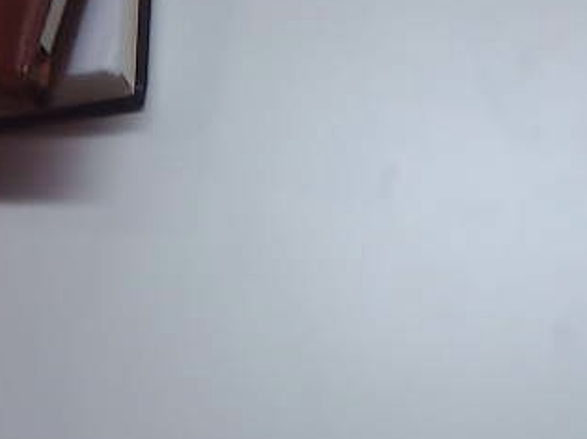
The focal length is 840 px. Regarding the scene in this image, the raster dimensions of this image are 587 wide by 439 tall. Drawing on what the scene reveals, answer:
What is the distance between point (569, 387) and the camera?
0.245 m

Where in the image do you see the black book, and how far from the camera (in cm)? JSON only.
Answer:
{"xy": [129, 25], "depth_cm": 33.5}

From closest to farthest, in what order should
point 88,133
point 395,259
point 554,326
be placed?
point 554,326 < point 395,259 < point 88,133

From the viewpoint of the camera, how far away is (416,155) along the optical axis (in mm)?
296

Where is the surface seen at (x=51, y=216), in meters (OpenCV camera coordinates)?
(-0.089, 0.000, 0.330)

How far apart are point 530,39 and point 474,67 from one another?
0.073 ft

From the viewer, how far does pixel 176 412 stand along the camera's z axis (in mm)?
281

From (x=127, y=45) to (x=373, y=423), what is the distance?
16.8 cm

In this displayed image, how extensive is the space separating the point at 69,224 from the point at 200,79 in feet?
0.240

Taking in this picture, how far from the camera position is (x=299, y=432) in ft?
0.871

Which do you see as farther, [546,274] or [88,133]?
[88,133]

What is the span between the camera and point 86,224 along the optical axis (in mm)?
324

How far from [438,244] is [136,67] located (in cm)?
13.8

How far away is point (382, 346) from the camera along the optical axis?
0.269 metres

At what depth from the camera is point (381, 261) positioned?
0.927ft

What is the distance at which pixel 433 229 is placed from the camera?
0.282 m

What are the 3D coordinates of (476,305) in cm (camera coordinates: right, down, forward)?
(5.8, 2.7, 26.6)

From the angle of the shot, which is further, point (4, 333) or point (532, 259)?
point (4, 333)
